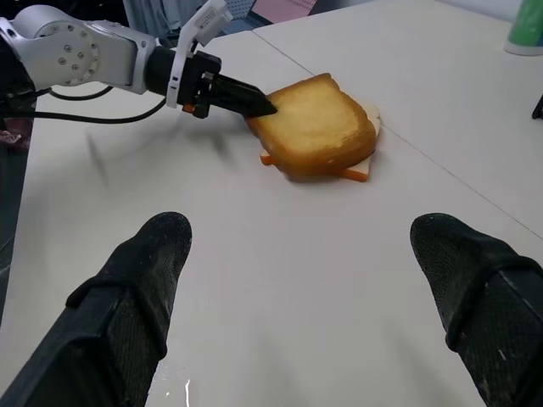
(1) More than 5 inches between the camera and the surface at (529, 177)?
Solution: yes
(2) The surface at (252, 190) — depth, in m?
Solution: approx. 0.314 meters
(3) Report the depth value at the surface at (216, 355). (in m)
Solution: approx. 0.214 meters
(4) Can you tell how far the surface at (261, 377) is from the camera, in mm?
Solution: approx. 200 millimeters
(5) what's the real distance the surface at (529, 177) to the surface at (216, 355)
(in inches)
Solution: approx. 11.9 inches
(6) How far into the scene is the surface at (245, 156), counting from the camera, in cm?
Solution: approx. 35.1 centimeters
